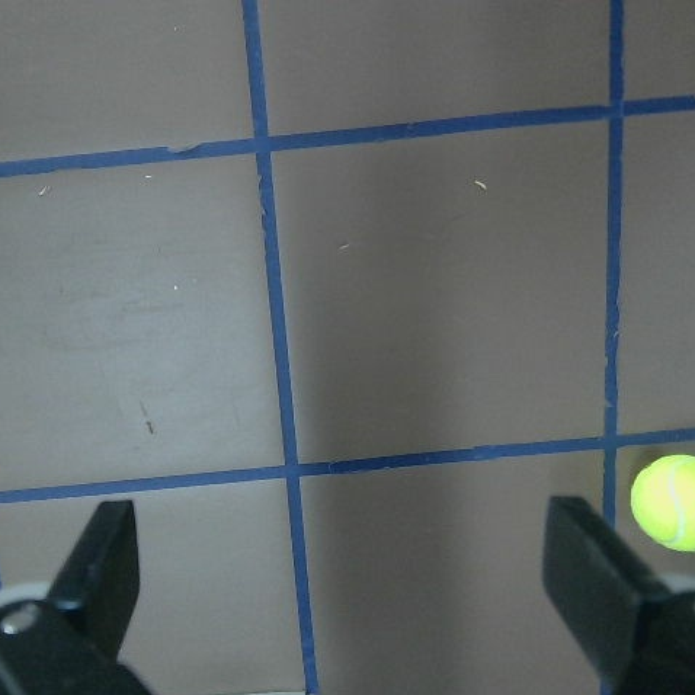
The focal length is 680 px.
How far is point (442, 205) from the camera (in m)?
0.470
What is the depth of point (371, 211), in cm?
47.1
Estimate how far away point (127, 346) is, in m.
0.491
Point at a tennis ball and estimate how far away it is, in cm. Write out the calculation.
Position in the image: (684, 497)
Edge pixels: (685, 455), (685, 550)
Span in the image = 550 − 455 = 95 px
Actual span ≈ 6.5 cm
Depth = focal length × actual span / span in the image = 680 × 6.5 / 95 = 46.5 cm
